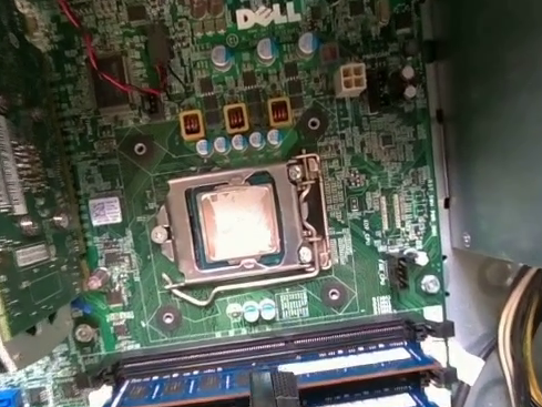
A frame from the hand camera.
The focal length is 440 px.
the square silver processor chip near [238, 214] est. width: 33 millimetres
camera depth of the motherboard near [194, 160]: 188 millimetres
